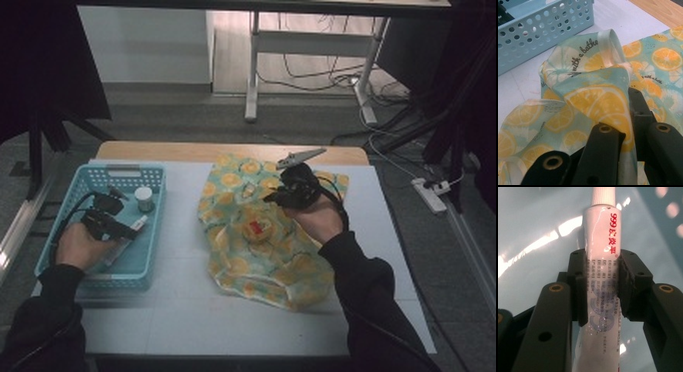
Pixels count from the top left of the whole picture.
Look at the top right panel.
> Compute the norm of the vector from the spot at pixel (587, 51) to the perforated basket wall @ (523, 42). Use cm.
It comes to 17.4 cm.
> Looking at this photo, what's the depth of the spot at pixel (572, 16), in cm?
30.8 cm, roughly.
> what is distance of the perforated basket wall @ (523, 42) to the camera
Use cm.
Looks like 29.5 cm.
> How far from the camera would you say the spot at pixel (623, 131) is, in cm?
It's about 7.4 cm away.
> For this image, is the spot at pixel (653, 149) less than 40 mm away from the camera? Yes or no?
No.
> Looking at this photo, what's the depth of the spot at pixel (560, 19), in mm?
Its depth is about 299 mm.
